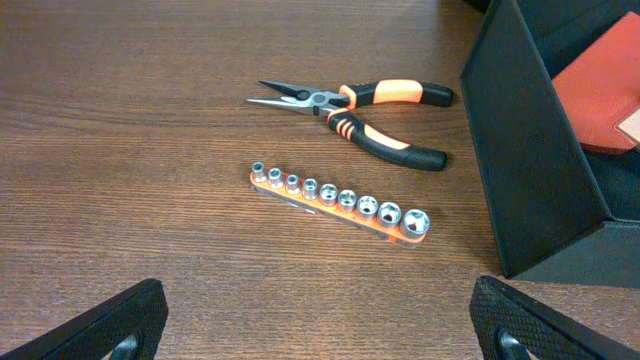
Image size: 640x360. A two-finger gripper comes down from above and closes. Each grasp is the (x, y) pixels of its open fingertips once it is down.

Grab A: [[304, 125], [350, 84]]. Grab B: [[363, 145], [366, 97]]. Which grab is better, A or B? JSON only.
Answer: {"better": "A", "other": "too_narrow"}

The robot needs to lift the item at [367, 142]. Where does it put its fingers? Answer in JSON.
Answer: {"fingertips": [[316, 135], [368, 118]]}

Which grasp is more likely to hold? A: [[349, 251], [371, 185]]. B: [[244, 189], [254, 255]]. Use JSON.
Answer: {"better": "A", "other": "slips"}

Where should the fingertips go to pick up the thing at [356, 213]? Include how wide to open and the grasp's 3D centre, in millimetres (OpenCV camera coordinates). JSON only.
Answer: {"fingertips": [[323, 230], [342, 185]], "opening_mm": 36, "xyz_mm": [8, 17, 218]}

